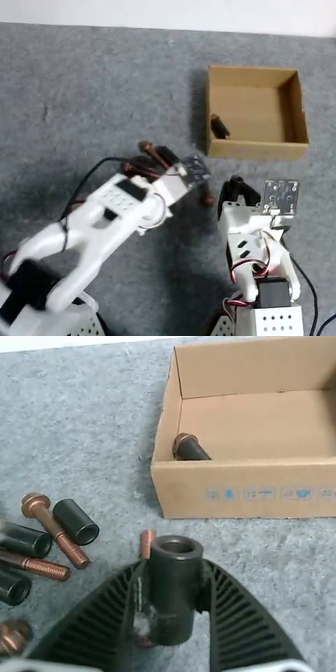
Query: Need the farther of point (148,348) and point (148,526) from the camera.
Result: point (148,348)
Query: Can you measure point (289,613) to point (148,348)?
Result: about 33.8 cm
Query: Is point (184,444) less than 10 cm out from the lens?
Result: no
